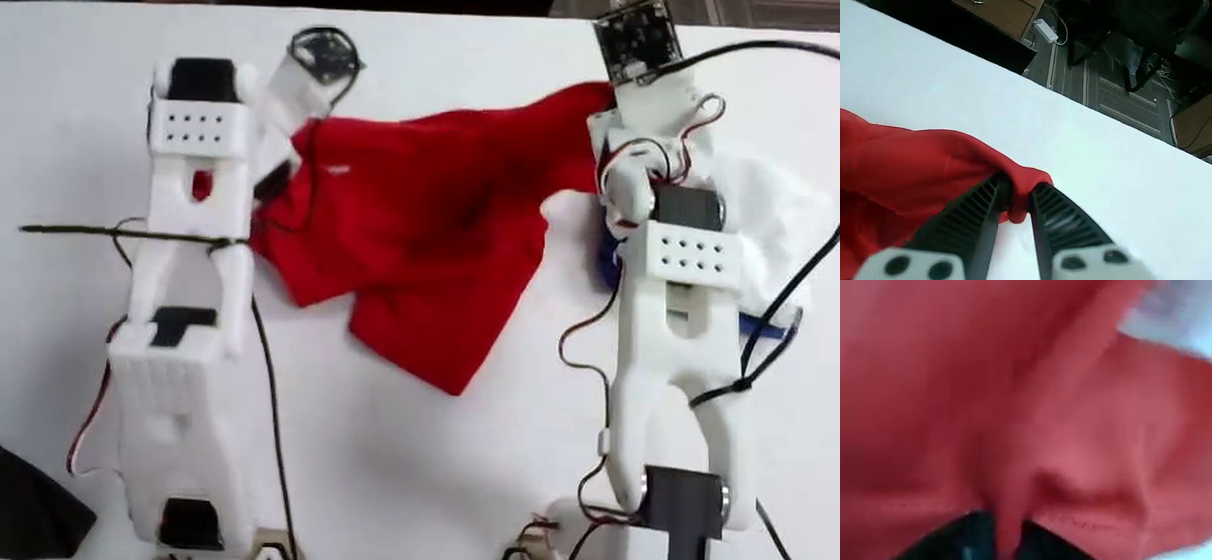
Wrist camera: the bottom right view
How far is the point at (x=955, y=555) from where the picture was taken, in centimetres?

11.6 centimetres

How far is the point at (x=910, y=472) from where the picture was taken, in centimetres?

14.8 centimetres

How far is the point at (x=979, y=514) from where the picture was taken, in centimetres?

13.3 centimetres

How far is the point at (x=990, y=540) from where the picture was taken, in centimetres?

13.0 centimetres

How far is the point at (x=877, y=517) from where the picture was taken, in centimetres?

15.0 centimetres

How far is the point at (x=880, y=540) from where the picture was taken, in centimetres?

15.1 centimetres

